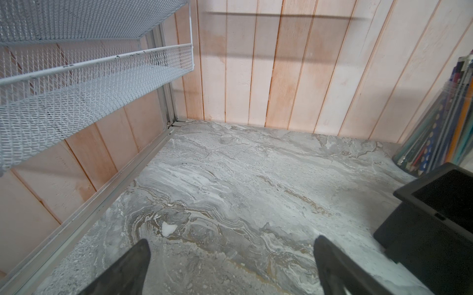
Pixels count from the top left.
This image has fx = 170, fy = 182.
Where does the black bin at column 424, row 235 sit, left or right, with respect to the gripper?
right
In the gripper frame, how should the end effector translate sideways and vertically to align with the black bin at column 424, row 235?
19.1 cm right, then 5.5 cm down
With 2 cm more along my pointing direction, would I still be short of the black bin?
yes
